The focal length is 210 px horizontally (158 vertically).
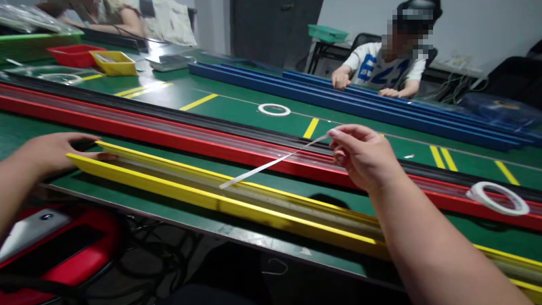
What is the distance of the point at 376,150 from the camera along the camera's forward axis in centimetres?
28.6

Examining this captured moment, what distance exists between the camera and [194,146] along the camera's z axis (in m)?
0.464

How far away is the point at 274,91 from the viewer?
2.905 feet

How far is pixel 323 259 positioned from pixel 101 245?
48.0 cm

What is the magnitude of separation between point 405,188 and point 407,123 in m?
0.643

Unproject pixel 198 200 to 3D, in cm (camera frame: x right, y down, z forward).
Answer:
(-11.9, 10.4, 33.4)

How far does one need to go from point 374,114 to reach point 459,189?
44.9cm

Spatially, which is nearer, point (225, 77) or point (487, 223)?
point (487, 223)

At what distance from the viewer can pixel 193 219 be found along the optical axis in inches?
13.19

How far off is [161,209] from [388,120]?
2.633ft

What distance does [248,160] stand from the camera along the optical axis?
1.472ft

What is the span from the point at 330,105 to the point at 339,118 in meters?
0.075

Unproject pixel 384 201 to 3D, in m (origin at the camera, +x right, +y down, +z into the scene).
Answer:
(0.150, 0.085, 0.259)

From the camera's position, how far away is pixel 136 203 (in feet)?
1.155

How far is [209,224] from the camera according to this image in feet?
1.077

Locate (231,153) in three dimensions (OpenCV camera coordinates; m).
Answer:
(-0.081, 0.006, 0.452)

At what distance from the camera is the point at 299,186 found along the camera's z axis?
1.392 feet

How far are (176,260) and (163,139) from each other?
80.6 centimetres

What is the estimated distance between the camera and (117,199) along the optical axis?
360mm
